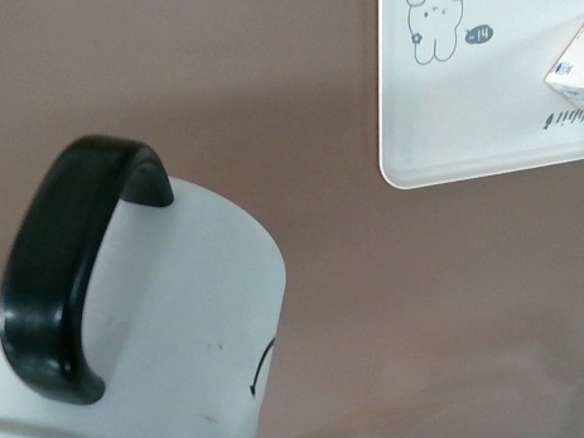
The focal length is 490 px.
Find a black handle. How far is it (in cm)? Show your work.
Location: (101, 171)
Opposite edges: (33, 388), (122, 140)
Size in pixels = √((122 - 33)² + (388 - 140)²) = 263 px
Actual size ≈ 5.6 cm
Distance from the camera = focal length × actual size / size in pixels = 490 × 5.6 / 263 = 10.4 cm
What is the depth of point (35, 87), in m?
0.427
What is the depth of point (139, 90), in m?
0.441
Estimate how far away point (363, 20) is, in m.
0.442
